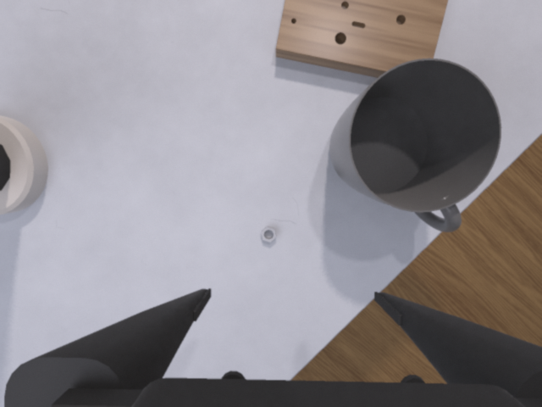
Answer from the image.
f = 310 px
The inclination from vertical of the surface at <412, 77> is 1 degree.
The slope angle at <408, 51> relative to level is 0 degrees.
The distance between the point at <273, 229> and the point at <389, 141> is 5.1 inches.
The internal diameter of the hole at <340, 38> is 0.4 inches.
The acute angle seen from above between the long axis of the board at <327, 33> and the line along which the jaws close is 10 degrees.
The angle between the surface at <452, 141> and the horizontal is 88 degrees.
